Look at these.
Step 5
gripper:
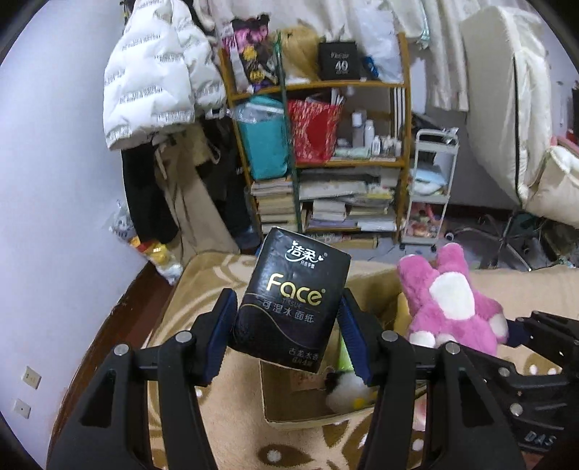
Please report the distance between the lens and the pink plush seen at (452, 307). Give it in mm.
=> 111 mm
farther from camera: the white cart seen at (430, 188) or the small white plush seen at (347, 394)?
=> the white cart
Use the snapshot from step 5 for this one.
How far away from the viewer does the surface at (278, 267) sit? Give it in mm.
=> 104 mm
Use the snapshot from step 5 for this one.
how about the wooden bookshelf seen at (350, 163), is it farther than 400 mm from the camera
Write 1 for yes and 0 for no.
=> 1
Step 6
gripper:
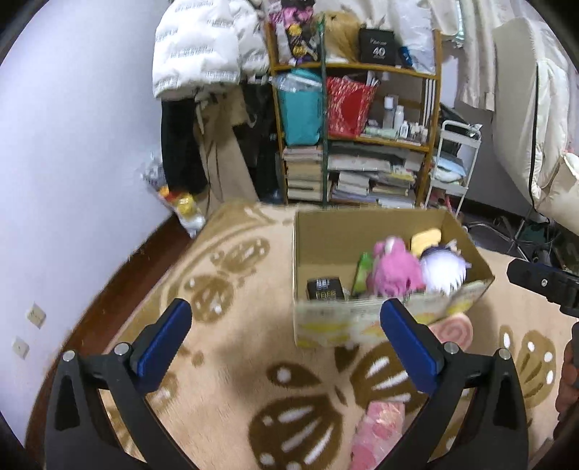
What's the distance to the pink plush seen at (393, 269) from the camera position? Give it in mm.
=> 177 mm
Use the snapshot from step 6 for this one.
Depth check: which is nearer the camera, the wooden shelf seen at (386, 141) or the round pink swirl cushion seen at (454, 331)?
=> the round pink swirl cushion
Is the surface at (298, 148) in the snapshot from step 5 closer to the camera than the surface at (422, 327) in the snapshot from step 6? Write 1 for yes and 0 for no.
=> 0
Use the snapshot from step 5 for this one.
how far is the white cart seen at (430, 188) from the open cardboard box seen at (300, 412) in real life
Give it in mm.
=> 919 mm
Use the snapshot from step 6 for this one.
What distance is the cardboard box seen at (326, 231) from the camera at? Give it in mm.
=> 311 mm
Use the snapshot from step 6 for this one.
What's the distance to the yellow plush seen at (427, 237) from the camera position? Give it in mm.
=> 295 mm
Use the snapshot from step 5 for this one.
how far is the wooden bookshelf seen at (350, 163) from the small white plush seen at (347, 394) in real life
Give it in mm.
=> 809 mm
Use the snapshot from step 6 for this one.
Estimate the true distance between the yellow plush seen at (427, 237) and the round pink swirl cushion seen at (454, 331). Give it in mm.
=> 152 mm
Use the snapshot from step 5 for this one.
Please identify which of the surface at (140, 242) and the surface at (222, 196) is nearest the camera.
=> the surface at (140, 242)
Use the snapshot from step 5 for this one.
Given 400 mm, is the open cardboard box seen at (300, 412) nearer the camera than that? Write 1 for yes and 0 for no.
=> 1
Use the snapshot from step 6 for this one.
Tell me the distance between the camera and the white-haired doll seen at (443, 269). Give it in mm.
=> 185 mm
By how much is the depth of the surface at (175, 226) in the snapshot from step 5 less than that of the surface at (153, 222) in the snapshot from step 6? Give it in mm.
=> 162 mm
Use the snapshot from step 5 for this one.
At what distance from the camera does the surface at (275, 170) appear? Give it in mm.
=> 869 mm
